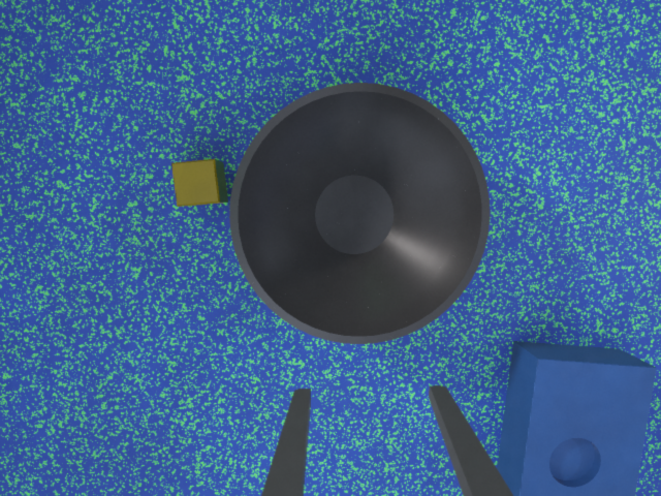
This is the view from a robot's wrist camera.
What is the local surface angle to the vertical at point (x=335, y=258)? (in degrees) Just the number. 48
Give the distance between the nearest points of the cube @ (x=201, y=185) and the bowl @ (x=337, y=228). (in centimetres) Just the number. 2
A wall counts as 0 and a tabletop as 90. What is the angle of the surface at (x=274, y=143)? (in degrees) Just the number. 39
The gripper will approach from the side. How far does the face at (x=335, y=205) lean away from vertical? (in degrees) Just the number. 90
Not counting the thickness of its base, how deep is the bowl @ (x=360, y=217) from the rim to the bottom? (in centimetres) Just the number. 5
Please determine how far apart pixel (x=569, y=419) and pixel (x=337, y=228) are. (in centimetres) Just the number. 20
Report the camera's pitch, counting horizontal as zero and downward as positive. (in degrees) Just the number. 84
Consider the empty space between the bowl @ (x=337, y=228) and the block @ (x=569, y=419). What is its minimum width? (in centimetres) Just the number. 7
